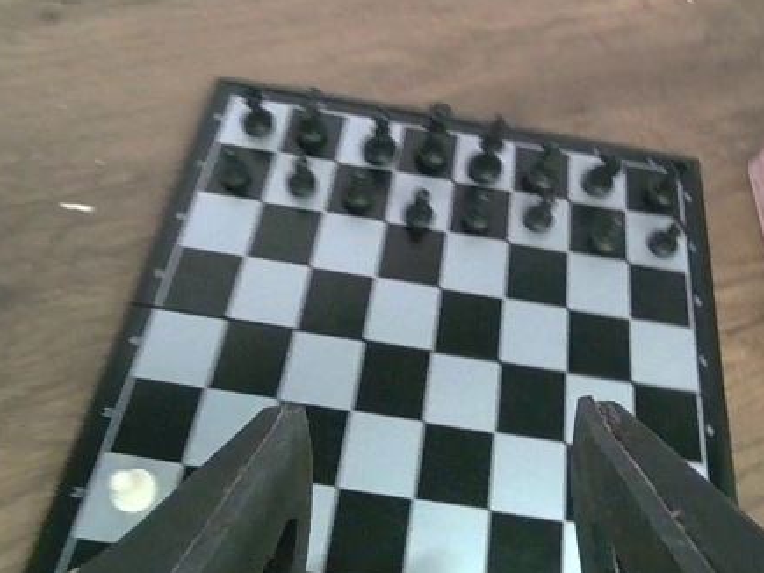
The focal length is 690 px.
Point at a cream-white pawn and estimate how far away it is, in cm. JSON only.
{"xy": [134, 487], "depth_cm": 26.6}
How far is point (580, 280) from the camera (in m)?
0.346
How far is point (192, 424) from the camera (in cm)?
28.6
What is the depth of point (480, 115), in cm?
41.8
